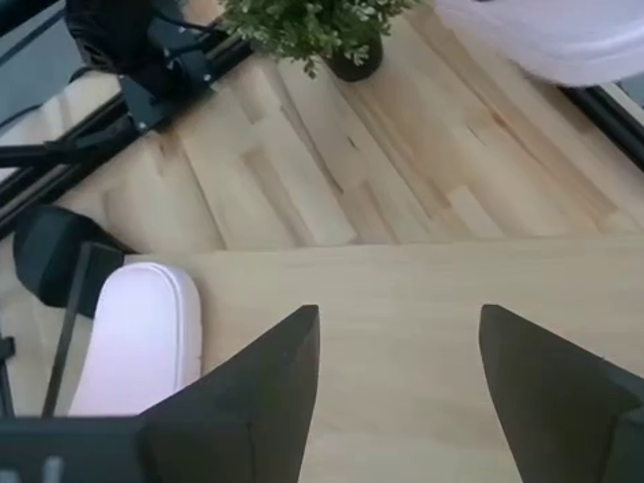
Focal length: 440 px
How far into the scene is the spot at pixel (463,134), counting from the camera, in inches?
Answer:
17.8 inches
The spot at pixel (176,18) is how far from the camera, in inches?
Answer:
25.5 inches
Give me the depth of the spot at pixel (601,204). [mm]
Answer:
380 millimeters
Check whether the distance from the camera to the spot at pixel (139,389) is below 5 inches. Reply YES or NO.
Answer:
NO
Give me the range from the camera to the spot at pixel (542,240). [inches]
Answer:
10.1 inches
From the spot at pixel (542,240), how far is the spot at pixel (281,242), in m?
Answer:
0.300 meters
